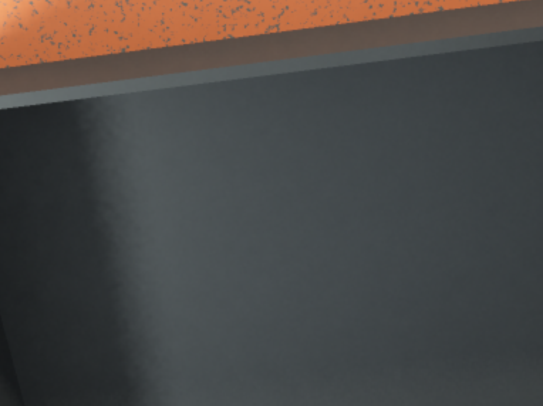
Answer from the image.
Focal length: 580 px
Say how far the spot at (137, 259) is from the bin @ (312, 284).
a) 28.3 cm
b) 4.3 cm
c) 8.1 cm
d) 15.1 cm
c
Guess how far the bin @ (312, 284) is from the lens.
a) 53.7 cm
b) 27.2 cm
b
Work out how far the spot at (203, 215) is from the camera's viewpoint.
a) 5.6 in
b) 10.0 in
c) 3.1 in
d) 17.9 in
b
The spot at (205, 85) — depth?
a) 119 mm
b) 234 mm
b
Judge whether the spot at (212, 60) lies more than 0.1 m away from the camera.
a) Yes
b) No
a
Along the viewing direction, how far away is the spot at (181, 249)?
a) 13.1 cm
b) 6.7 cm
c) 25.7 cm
c
